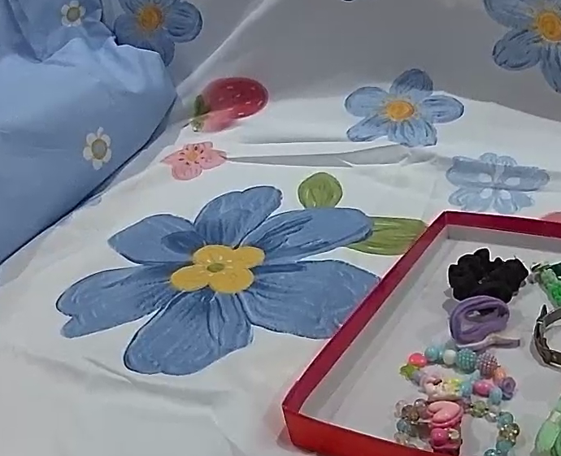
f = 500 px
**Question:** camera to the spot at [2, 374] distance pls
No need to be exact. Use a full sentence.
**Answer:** The spot at [2, 374] lies at roughly 337 millimeters from the camera.

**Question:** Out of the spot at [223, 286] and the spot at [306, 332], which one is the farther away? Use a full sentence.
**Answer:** Between the spot at [223, 286] and the spot at [306, 332], the object deeper in the scene is the spot at [223, 286].

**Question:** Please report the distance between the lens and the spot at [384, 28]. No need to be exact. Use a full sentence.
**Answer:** The distance between the lens and the spot at [384, 28] is 607 millimeters.

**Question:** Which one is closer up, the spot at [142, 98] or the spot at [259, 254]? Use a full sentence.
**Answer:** Between the spot at [142, 98] and the spot at [259, 254], the one that comes first in depth is the spot at [259, 254].

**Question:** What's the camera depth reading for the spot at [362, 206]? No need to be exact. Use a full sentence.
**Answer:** The spot at [362, 206] sits 504 millimeters from the camera.

